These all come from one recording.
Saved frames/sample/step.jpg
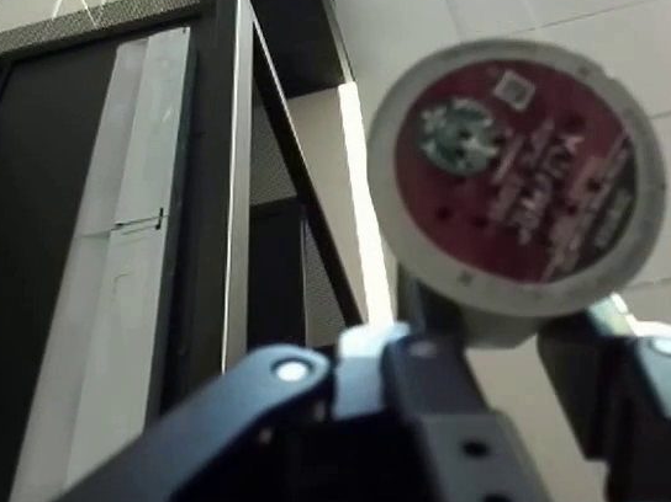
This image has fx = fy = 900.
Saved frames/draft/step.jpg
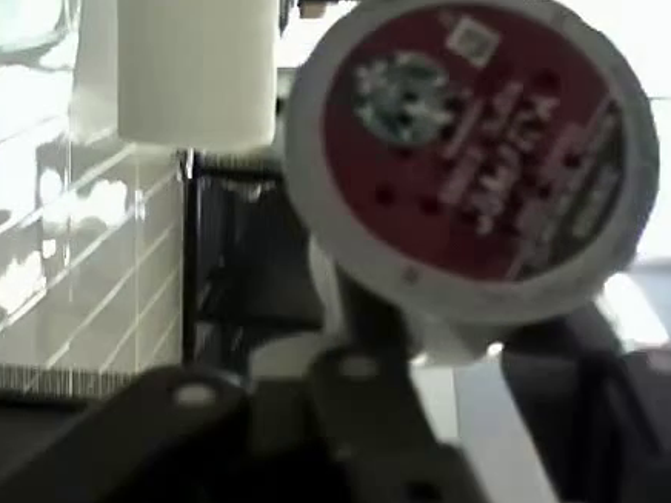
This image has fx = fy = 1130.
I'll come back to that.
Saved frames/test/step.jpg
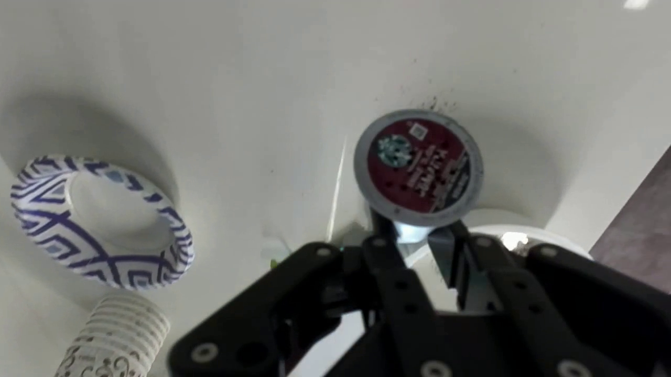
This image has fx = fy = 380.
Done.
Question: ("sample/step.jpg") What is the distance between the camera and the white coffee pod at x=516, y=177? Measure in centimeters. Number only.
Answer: 13.7

